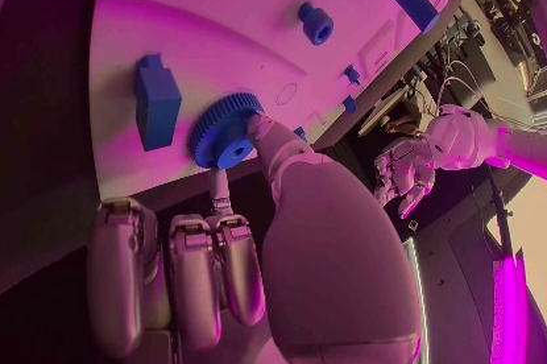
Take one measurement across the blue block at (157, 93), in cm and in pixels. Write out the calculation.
Real span ≈ 3.2 cm
Edges: (156, 54), (160, 147)
Span in pixels = √((160 - 156)² + (147 - 54)²) = 93 px
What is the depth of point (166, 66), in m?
0.063
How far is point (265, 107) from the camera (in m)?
0.148
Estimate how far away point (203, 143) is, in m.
0.108
